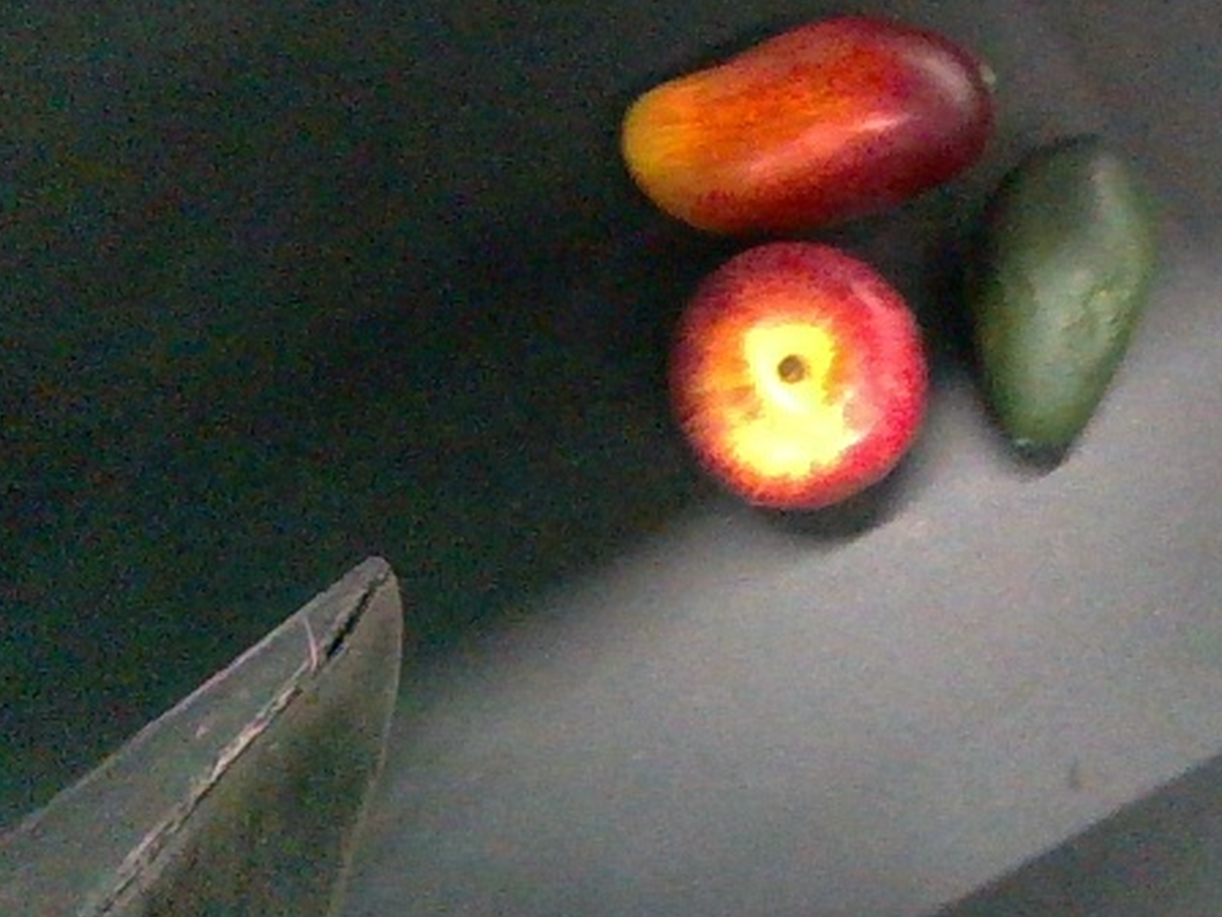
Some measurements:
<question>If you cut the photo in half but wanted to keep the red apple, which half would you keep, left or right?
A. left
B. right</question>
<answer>B.</answer>
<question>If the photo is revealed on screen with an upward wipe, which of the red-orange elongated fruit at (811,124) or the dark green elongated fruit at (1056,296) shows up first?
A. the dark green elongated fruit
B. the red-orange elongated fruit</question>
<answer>A.</answer>
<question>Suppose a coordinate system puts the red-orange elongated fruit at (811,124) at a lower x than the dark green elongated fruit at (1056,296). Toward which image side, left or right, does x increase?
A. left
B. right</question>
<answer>B.</answer>
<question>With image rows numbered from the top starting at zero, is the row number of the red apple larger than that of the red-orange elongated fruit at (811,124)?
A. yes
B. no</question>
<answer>A.</answer>
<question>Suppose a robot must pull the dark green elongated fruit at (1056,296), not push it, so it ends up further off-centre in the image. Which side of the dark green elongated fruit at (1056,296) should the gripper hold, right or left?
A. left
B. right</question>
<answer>B.</answer>
